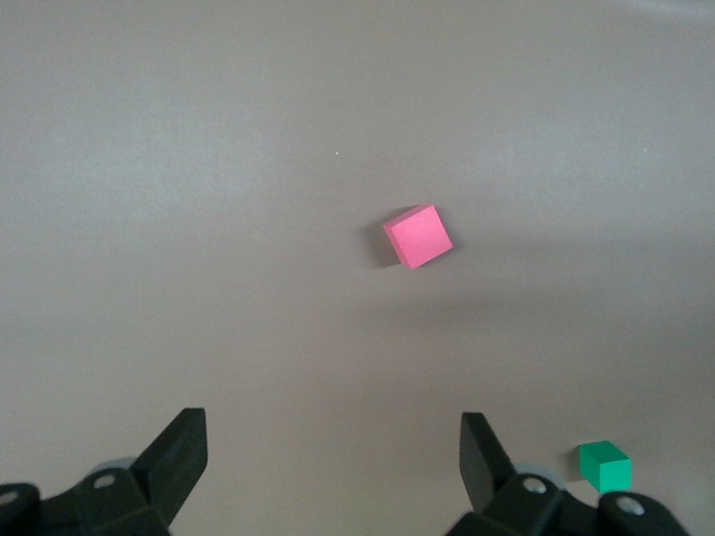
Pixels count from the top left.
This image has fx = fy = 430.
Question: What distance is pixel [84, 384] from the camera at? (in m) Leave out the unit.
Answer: 0.579

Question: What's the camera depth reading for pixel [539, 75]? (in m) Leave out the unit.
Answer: 0.572

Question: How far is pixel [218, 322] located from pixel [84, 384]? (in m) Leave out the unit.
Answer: 0.200

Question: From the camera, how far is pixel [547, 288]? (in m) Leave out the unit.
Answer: 0.624

